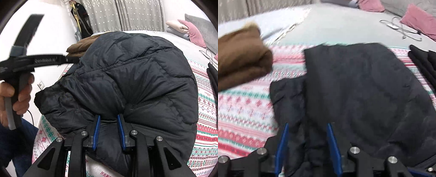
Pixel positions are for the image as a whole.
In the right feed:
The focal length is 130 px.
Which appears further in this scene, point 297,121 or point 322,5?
point 322,5

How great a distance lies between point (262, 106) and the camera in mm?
252

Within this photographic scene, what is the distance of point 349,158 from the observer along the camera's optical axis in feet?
0.23

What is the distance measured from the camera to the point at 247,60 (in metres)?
0.29

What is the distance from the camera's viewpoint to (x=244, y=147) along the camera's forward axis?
17.6 cm

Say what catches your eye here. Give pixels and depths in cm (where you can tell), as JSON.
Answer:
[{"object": "patterned blanket", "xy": [238, 108], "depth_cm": 23.4}, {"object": "black puffer jacket", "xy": [365, 96]}, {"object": "folded brown coat", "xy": [230, 64], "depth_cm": 25.7}]

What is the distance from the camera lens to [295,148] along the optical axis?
132 mm

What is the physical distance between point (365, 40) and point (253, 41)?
47.2 centimetres

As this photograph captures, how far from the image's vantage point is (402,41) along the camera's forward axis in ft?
2.16

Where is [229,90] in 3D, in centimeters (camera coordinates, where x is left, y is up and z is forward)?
(24.7, -0.2, 26.9)

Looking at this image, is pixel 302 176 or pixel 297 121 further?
pixel 297 121

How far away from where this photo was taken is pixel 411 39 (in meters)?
0.74

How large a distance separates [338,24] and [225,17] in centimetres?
188.5

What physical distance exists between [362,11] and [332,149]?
1627 mm

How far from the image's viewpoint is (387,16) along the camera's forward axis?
50.83 inches

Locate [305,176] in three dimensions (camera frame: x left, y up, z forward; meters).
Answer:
(0.019, -0.091, 0.112)

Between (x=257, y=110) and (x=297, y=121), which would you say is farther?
(x=257, y=110)

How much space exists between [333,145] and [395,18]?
171.1 cm
